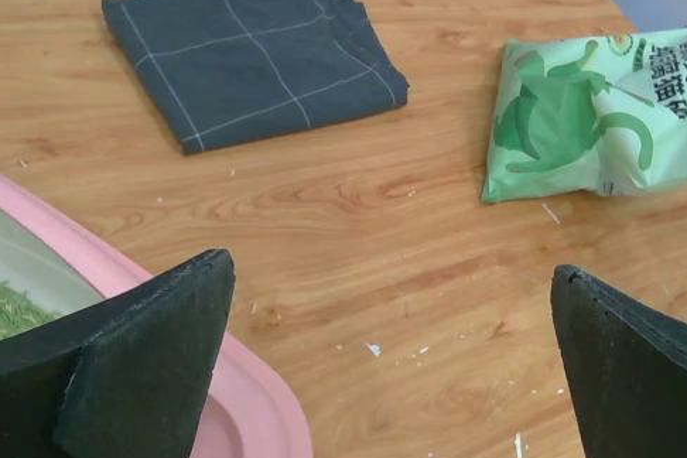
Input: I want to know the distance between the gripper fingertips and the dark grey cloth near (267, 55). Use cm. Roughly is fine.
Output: Around 42 centimetres.
